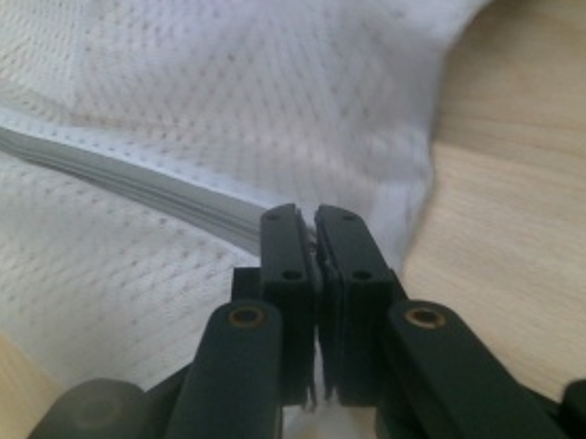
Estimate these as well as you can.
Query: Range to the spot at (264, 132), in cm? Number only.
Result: 15.5
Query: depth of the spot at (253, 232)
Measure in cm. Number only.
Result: 13.7
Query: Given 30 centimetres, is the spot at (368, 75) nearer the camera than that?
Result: Yes
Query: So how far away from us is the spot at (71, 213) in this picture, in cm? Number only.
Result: 17.5
